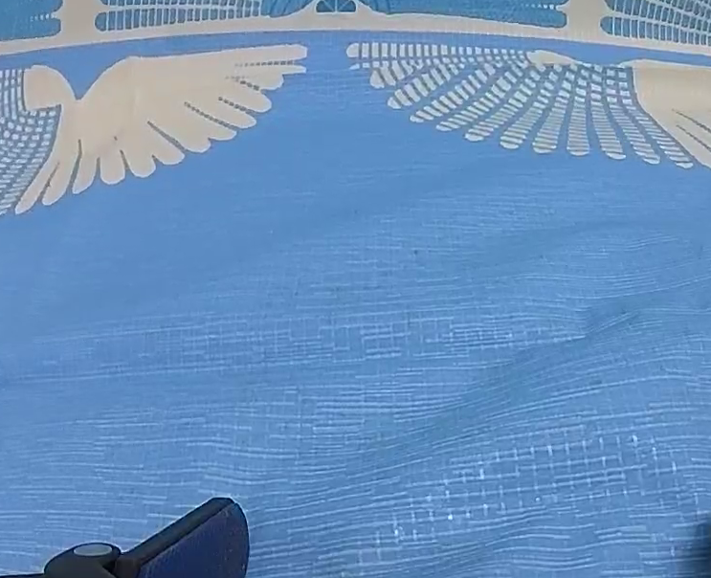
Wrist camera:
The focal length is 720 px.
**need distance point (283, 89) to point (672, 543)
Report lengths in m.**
about 0.296 metres

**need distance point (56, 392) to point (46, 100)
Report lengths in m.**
about 0.251 metres

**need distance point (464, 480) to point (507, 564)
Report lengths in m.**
about 0.024 metres

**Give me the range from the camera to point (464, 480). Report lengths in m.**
about 0.156 metres

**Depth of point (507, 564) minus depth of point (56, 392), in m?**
about -0.060 metres

